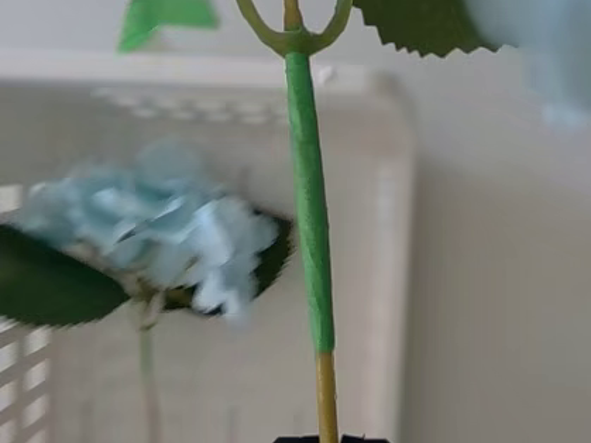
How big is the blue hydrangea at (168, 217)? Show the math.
Physical span ≈ 12.8 cm
Endpoints: (69, 174), (259, 257)
Span in the image = sqrt((259 - 69)^2 + (257 - 174)^2) = 207 px
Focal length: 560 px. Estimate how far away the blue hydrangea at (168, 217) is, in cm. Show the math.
Depth = focal length * physical span / span in the image = 560 * 12.8 / 207 = 34.6 cm
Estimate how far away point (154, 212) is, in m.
0.32
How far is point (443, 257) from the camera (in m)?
0.42
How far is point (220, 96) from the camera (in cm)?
32.2
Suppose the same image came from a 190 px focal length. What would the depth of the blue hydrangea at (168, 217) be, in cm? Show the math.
Depth = focal length * physical span / span in the image = 190 * 12.8 / 207 = 11.7 cm
